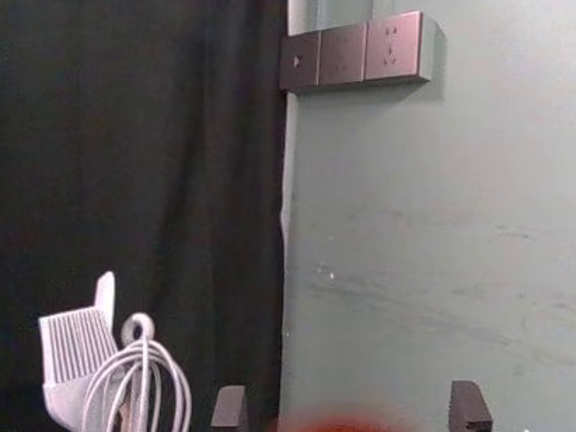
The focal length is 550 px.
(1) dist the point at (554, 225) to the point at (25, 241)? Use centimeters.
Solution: The distance from the point at (554, 225) to the point at (25, 241) is 68.6 cm.
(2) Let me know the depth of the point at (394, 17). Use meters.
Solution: The camera sees the point at (394, 17) at a depth of 0.735 m.
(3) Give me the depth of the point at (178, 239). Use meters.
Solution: In this image, the depth of the point at (178, 239) is roughly 0.875 m.
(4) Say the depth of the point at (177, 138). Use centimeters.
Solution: Looking through the camera, the point at (177, 138) is about 85.8 cm away.
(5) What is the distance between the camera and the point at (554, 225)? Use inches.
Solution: The camera sees the point at (554, 225) at a depth of 24.9 in.
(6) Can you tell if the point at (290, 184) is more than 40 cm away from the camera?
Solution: yes
